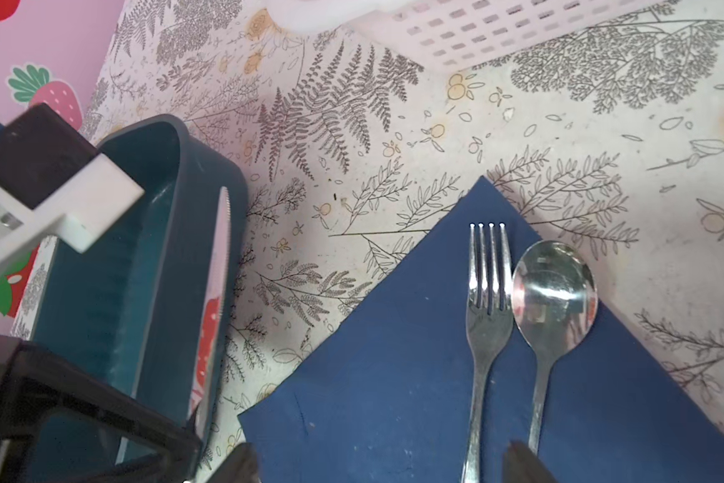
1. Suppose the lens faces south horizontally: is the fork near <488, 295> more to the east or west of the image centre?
west
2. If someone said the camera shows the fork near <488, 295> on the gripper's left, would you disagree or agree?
disagree
